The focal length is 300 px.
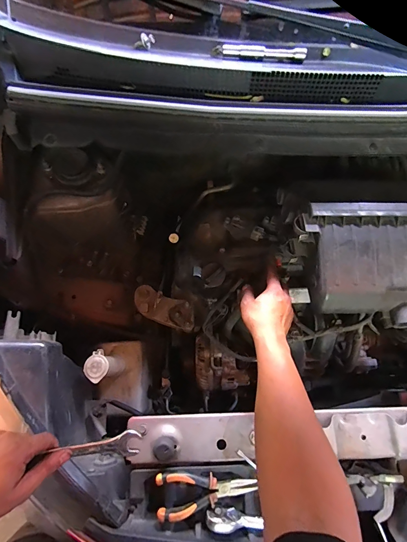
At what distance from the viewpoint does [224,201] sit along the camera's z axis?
0.814 metres

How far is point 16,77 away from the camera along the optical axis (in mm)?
473

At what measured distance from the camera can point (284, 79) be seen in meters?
0.447

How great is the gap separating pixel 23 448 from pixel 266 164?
735mm

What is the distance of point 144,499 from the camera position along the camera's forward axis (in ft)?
1.499

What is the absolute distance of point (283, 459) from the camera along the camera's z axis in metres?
0.312

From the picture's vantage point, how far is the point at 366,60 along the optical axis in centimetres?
46.2

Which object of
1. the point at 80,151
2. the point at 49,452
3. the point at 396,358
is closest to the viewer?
the point at 49,452

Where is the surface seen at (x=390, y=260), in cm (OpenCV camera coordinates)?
(29.9, -1.7, 47.1)

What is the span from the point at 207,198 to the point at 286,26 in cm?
39.9

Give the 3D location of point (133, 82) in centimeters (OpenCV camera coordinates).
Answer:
(-11.1, -29.9, 46.9)

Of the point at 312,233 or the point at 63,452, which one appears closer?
the point at 63,452

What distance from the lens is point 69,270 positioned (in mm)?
667

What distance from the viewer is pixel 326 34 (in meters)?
0.457

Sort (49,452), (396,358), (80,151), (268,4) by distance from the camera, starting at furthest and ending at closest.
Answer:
(396,358) > (80,151) > (268,4) > (49,452)

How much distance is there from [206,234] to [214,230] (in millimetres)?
19

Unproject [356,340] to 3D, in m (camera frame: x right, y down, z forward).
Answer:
(0.299, 0.136, 0.579)

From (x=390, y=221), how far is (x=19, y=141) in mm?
654

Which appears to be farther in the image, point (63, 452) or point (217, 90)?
point (217, 90)

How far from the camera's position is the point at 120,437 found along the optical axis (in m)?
0.393

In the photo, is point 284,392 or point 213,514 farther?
point 213,514

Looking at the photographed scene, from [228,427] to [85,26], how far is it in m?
0.690

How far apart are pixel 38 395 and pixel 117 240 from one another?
35.0 cm
